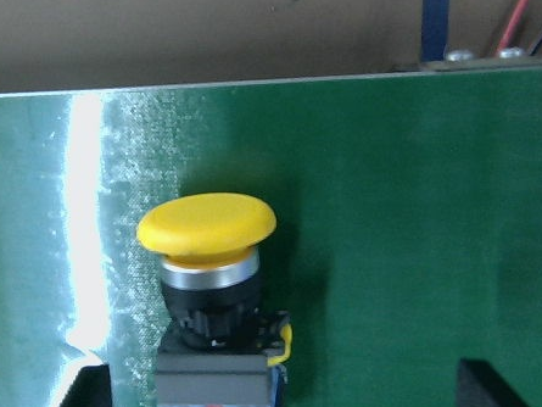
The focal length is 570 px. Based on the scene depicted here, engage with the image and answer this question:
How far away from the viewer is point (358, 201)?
177 millimetres

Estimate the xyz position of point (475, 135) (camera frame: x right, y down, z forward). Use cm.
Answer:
(6.0, -2.0, 16.9)

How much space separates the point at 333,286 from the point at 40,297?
100 millimetres

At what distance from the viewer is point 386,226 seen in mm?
178

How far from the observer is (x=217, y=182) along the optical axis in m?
0.179

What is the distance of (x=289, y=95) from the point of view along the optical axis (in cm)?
17.0

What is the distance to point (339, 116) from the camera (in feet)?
0.560

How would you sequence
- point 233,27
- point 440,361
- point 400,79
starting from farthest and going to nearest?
point 233,27, point 440,361, point 400,79

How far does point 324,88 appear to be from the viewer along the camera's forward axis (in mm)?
169

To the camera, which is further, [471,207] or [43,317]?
[43,317]

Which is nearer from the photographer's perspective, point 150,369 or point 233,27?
point 150,369

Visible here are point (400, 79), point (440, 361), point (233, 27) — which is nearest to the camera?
point (400, 79)

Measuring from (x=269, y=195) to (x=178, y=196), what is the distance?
29 mm

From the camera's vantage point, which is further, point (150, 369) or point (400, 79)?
point (150, 369)

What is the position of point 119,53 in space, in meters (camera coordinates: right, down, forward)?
(-0.066, -0.066, 0.241)

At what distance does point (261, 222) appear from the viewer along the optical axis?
163 millimetres

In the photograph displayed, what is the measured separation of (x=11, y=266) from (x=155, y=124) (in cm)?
7.2

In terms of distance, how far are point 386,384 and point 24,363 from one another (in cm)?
12.5

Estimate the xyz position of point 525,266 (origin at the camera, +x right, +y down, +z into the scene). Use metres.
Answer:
(0.077, 0.019, 0.177)

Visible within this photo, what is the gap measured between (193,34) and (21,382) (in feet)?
0.495

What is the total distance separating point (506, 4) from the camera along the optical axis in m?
0.223

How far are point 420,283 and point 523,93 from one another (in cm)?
6.4

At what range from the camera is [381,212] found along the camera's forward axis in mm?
177
